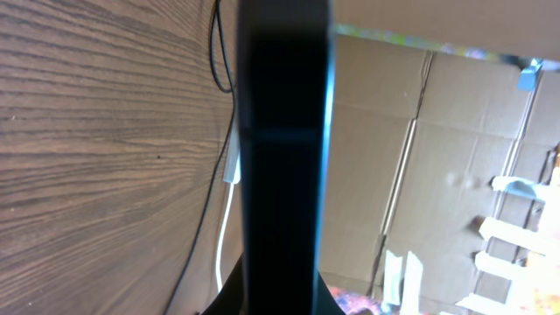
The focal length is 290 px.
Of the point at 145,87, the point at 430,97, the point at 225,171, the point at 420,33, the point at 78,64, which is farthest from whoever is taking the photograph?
the point at 430,97

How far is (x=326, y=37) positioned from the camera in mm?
43

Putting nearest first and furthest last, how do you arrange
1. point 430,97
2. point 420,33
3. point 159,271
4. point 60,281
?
point 60,281 < point 159,271 < point 420,33 < point 430,97

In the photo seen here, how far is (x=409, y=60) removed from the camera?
88.2cm

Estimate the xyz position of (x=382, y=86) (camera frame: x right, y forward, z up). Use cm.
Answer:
(32.4, 90.0, 22.7)

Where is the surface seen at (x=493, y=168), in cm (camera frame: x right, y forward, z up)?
(65.7, 87.1, -3.3)

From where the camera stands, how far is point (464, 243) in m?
0.902

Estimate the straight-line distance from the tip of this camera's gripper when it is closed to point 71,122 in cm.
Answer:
18.9

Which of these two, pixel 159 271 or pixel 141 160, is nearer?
pixel 141 160

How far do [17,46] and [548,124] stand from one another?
3.819ft

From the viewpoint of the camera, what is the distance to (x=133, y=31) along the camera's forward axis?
0.238m

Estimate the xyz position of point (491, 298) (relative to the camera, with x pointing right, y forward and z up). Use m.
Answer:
(0.675, 0.901, -0.452)

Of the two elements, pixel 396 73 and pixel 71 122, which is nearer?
pixel 71 122

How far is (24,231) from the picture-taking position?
0.182m

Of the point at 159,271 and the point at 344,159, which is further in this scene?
the point at 344,159

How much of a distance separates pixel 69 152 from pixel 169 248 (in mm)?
233

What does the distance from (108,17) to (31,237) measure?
0.165 m

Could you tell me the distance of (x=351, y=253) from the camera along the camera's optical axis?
959mm

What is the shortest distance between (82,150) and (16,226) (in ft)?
0.207

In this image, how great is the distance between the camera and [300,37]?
0.141 ft

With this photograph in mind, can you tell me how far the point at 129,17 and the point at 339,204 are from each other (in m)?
0.832

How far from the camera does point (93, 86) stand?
211 millimetres

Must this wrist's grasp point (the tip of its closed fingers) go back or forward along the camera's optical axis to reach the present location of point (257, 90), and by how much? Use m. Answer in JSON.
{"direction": "back", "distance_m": 0.051}

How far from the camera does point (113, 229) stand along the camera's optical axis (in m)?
0.268

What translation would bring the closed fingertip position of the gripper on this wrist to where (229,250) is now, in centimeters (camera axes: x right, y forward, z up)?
(-13.3, 65.1, -21.0)

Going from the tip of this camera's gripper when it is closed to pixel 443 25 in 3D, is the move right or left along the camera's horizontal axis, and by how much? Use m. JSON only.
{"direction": "right", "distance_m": 0.418}

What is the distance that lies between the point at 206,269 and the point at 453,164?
2.587ft
